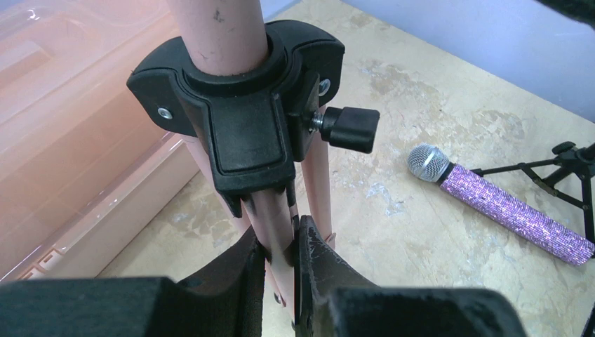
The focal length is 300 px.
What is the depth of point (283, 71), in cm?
8.9
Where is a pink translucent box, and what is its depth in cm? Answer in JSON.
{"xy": [70, 140], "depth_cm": 27.3}
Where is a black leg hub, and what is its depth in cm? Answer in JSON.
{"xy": [245, 119], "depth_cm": 8.3}
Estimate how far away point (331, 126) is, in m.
0.100
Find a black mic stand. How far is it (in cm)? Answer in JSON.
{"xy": [572, 165], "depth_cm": 36.8}
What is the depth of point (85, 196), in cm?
30.1
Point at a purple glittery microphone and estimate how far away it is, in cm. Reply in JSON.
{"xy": [505, 207], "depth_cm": 38.5}
